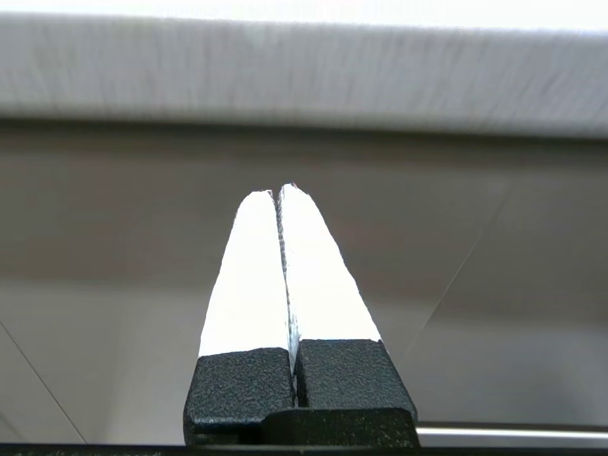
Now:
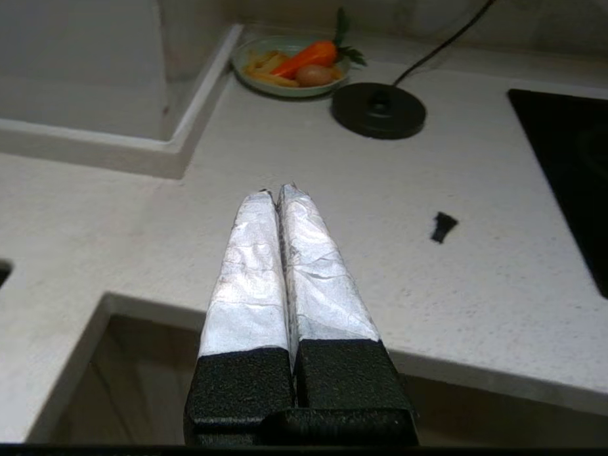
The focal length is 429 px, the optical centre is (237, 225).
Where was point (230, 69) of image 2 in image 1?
out of view
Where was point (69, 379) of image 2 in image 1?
out of view
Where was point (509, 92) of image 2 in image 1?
out of view
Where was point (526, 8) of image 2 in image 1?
out of view
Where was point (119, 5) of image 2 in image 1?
out of view
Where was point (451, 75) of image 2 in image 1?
out of view
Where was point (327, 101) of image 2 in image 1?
out of view
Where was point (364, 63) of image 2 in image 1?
out of view
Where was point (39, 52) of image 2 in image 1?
out of view
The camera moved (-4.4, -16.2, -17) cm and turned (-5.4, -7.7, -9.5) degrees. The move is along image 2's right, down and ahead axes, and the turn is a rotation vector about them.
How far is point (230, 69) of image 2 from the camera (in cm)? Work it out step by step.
Same point in image 1: out of view, so can't triangulate
Depth ≈ 70.4 cm
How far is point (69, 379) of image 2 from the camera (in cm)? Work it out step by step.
Same point in image 1: out of view, so can't triangulate
Depth ≈ 35.9 cm
